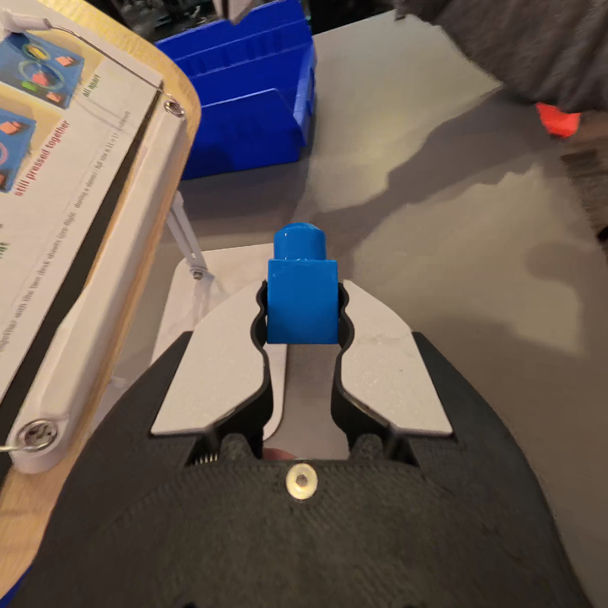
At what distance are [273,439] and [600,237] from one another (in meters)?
1.038

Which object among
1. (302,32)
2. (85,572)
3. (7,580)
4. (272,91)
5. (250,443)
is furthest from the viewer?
(302,32)

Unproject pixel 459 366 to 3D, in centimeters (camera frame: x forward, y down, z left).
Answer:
(22.5, 5.5, -13.7)

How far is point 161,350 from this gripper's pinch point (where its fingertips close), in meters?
0.246

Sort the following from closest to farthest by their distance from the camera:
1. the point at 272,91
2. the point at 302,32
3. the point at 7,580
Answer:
the point at 7,580, the point at 272,91, the point at 302,32

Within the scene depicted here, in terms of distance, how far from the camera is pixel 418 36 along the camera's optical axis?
0.421 meters

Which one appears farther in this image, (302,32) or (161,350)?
(302,32)

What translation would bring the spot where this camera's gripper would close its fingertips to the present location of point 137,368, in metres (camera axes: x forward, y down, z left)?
(0.167, 0.088, 0.202)

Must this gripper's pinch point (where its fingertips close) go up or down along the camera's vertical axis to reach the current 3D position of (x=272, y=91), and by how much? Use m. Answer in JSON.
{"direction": "up", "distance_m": 0.224}

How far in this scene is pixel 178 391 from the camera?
0.070m

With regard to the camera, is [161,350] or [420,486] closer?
[420,486]

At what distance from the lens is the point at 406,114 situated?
36.0 cm

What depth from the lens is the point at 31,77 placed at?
0.144 m

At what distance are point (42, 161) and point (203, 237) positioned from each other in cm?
23.2

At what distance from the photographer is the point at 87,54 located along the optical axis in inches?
6.50

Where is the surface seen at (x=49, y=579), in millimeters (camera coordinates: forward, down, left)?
(41, 44, 41)

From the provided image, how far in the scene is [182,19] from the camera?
2747mm

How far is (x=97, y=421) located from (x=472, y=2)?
22.66 inches

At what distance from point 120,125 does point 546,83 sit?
1.300 ft

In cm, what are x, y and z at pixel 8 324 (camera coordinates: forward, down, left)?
(11.2, 0.9, 13.0)

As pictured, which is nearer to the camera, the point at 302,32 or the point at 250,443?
the point at 250,443

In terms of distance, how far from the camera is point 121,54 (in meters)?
0.178

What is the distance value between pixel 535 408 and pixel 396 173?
11.21 inches

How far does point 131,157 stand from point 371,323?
0.180 metres

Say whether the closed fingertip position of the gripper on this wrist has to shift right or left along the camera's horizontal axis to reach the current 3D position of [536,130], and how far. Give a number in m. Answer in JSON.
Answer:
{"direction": "right", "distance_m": 0.270}

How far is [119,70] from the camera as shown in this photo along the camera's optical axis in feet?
0.570

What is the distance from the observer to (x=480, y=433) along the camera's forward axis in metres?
0.061
